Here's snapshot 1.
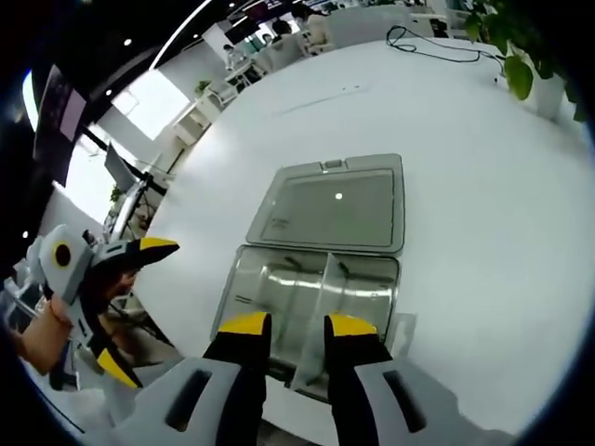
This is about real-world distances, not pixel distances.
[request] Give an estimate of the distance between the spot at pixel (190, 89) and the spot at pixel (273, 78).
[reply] 5.08 m
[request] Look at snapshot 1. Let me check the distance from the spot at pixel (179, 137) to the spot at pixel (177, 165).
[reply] 0.78 m
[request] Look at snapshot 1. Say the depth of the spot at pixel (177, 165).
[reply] 3.75 m
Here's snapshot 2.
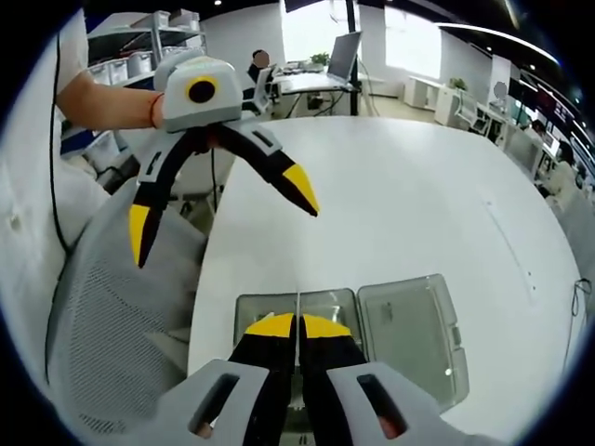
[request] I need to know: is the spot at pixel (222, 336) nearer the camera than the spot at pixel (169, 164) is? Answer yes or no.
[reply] no
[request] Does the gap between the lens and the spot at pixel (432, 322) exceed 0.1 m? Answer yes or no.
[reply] yes
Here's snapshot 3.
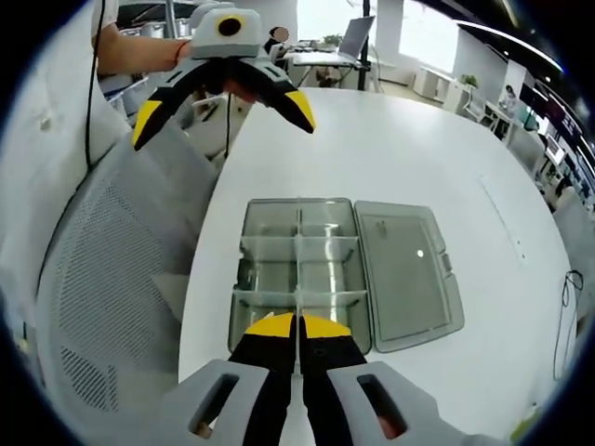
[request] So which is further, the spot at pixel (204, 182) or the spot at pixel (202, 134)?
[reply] the spot at pixel (202, 134)
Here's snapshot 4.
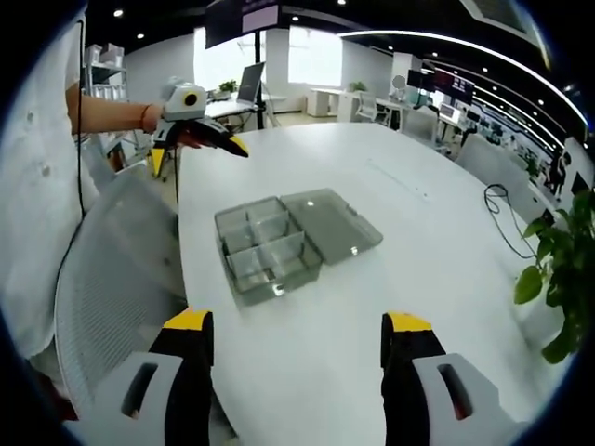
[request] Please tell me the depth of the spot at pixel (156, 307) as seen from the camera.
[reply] 0.19 m
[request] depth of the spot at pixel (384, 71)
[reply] 4.19 m
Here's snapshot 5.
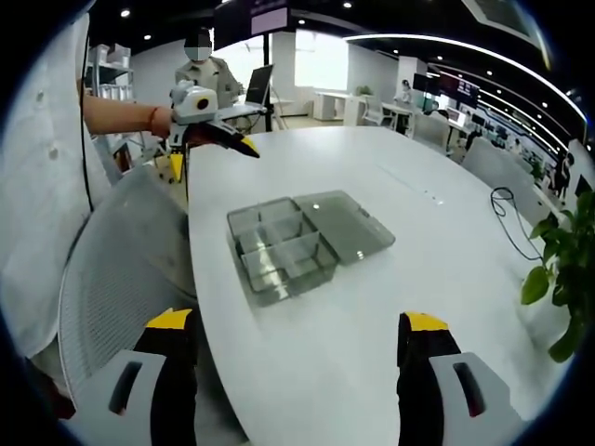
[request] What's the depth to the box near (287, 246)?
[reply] 0.26 m
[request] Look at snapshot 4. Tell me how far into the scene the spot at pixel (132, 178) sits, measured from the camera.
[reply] 0.26 m
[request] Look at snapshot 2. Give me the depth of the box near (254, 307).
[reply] 0.18 m
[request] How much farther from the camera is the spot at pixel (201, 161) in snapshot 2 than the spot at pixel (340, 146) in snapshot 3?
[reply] 0.86 m
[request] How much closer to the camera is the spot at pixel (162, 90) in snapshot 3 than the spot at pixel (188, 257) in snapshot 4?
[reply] 0.18 m
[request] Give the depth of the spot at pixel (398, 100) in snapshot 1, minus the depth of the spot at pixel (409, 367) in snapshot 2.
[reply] 0.13 m
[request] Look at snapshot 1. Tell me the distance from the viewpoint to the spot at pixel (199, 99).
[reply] 2.82 m
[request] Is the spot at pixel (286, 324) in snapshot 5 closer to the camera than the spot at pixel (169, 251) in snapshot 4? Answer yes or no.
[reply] yes
